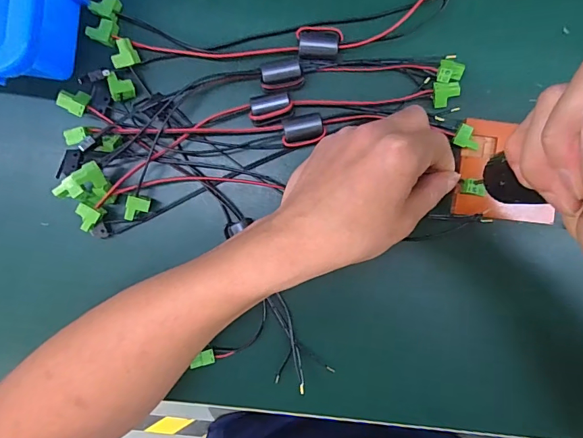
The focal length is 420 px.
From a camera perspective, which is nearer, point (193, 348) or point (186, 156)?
point (193, 348)

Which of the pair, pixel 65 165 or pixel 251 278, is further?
pixel 65 165

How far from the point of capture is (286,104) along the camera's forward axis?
1.012 feet

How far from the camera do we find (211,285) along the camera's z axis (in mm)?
259

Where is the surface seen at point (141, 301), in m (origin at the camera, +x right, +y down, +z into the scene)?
(-0.091, 0.051, 0.264)

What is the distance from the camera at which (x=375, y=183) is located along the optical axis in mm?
248

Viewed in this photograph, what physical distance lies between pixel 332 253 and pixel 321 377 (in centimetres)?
11.9

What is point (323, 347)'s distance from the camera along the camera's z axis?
322mm

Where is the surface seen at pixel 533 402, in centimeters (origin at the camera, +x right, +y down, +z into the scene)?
(19.3, 14.6, 32.2)

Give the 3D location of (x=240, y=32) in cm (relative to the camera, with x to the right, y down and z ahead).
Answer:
(-3.8, -14.2, 32.5)

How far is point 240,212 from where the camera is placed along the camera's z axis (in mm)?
332

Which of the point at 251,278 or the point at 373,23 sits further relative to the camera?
the point at 373,23

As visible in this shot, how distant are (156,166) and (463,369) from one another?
11.52 inches

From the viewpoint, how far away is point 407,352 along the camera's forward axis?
1.051 ft

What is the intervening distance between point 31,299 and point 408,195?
40.8 centimetres

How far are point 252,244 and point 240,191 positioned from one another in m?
0.08

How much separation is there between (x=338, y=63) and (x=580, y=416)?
12.94 inches

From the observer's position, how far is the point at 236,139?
12.77 inches

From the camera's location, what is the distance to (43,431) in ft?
0.84

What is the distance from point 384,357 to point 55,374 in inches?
8.61

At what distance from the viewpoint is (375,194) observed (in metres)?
0.25
